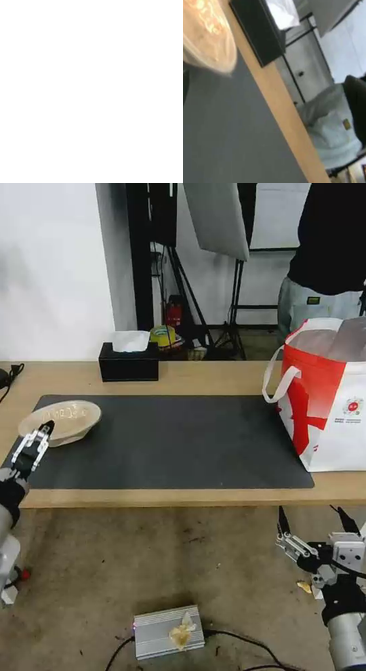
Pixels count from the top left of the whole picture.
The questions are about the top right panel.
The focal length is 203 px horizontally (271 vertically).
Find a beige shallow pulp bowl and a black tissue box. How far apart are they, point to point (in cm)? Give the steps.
Beige shallow pulp bowl: at (184, 11), depth ~ 34.6 cm
Black tissue box: at (257, 30), depth ~ 60.9 cm
Offset in the image plane ~ 13.7 cm
Depth offset = 60.9 - 34.6 = 26.3 cm
Distance = sqrt(offset in the image plane**2 + depth offset**2) = sqrt(13.7**2 + 26.3**2) = 29.7 cm
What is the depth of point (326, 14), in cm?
172.5
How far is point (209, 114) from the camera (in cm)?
36.9
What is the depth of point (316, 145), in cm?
132.3
